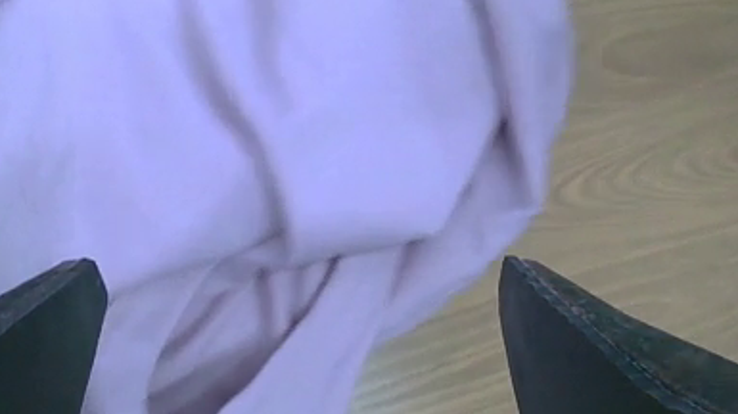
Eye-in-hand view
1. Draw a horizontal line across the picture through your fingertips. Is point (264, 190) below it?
no
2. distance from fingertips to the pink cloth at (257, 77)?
roughly 15.0 cm
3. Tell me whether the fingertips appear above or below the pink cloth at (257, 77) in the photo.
below
